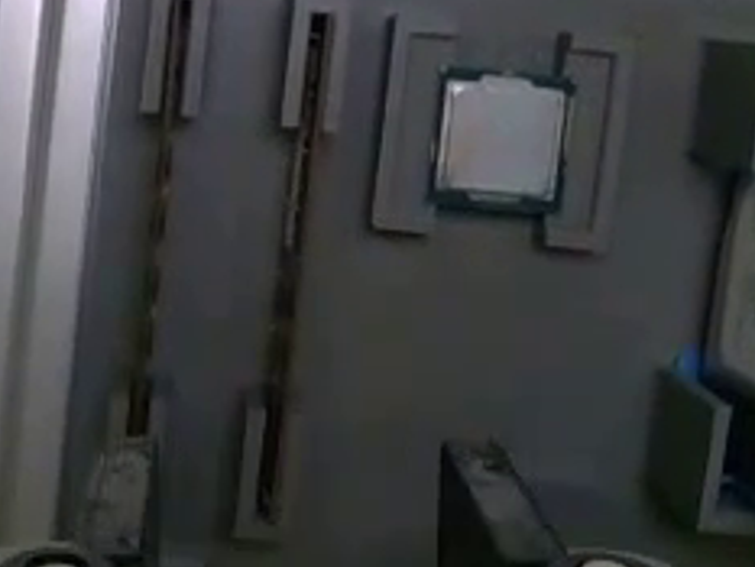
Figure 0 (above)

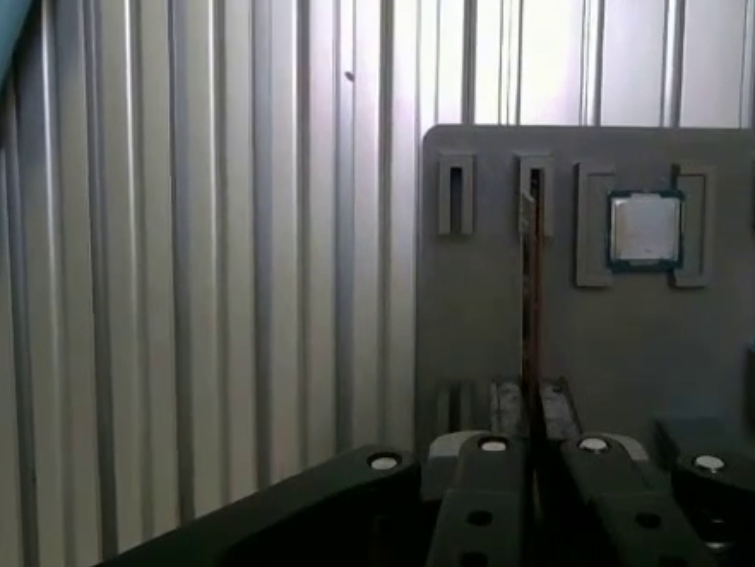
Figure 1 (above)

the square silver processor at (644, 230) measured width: 3.3 cm
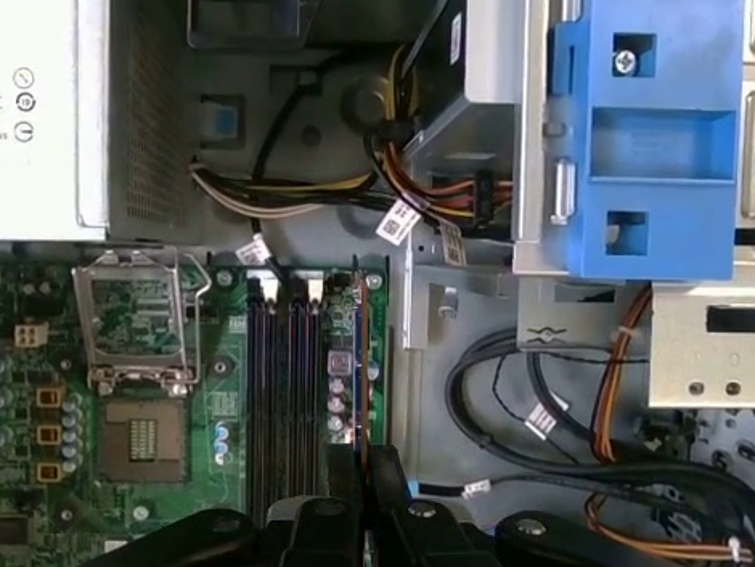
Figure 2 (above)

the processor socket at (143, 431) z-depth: 31.1 cm
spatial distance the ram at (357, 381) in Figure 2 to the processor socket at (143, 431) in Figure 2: 10.7 cm
